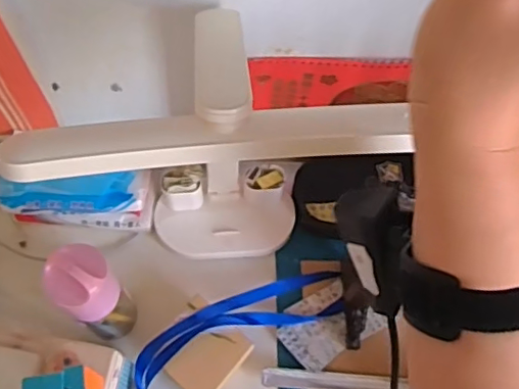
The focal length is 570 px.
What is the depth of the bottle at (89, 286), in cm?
57.9
